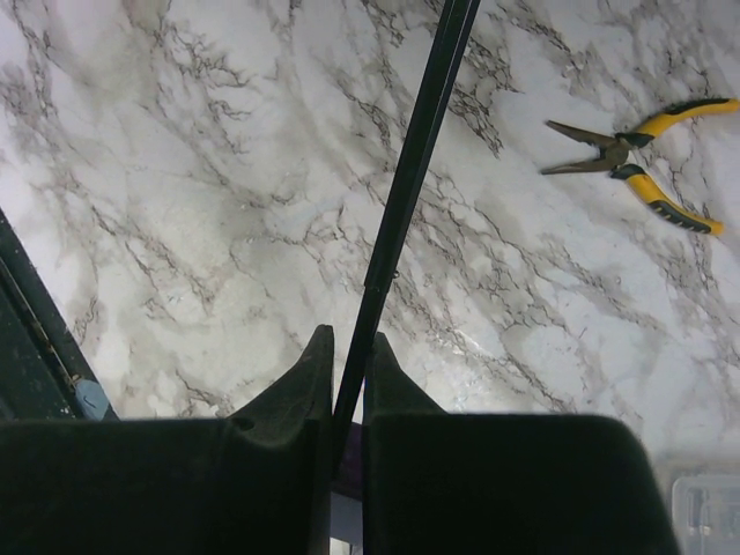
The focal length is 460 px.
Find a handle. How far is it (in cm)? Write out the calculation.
Position in the image: (633, 174)
Edge pixels: (618, 169), (712, 234)
Size in pixels = √((712 - 618)² + (234 - 169)²) = 114 px
True size ≈ 9.5 cm
Distance from the camera = focal length × true size / size in pixels = 460 × 9.5 / 114 = 38.3 cm
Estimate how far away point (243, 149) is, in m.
0.37
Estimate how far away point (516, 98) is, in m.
0.37
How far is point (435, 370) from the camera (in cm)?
37.1
